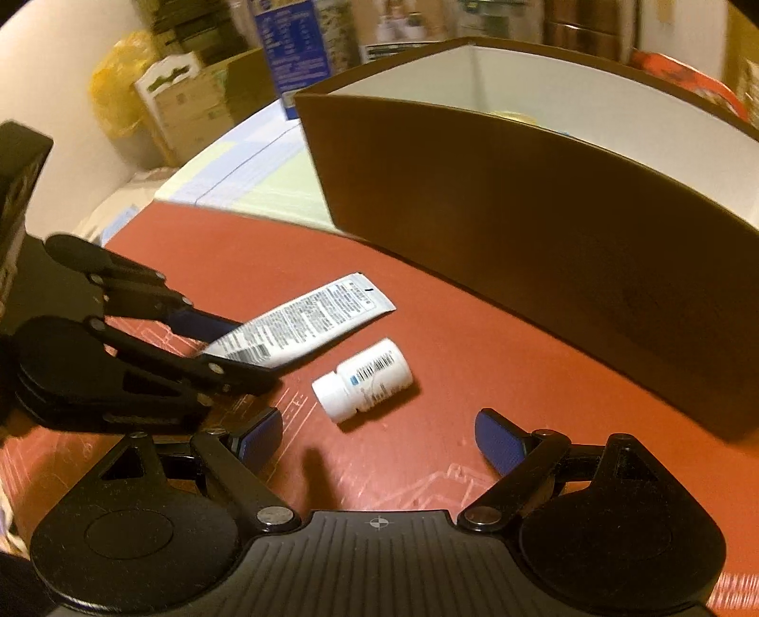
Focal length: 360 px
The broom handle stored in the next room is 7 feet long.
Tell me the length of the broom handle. 7 feet
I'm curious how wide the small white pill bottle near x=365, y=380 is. It measures about 1.0 inches.
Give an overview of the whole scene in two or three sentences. A black gripper with two fingers reaches in from the bottom over a reddish-orange tabletop, where a small white bottle lies on its side beside a white tube. A second black gripper comes in from the left, next to the tube. Behind them stand a large brown box or bin with a white inside, a pastel checked cloth, and a blurry background with boxes and a yellow bag.
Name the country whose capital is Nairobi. Nairobi is the capital of Kenya.
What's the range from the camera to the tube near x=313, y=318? Its depth is about 8.6 inches.
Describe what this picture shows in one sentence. A robot gripper is above a reddish-orange table holding a small white bottle and a white tube, with a large brown box or bin behind them and another black gripper at the left.
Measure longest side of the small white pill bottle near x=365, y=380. It comes to about 1.8 inches.
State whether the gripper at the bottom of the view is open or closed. The gripper is open.
